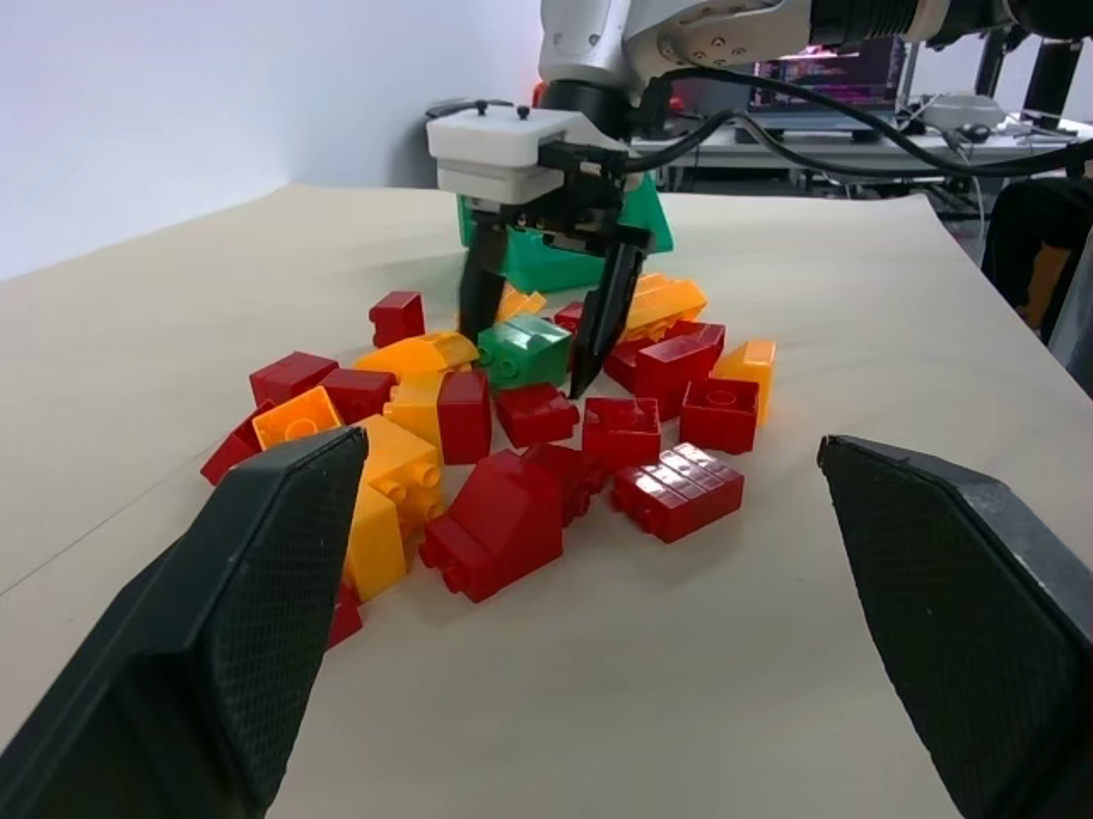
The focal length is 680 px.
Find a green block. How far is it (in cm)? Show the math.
Location: (525, 348)
Edge pixels: (483, 355), (569, 348)
Apparent size = √((569 - 483)² + (355 - 348)²) = 86 px
Actual size ≈ 4.1 cm
Depth = focal length × actual size / apparent size = 680 × 4.1 / 86 = 32.4 cm
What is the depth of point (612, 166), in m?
0.277
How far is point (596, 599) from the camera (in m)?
0.214
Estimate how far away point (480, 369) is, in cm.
31.5
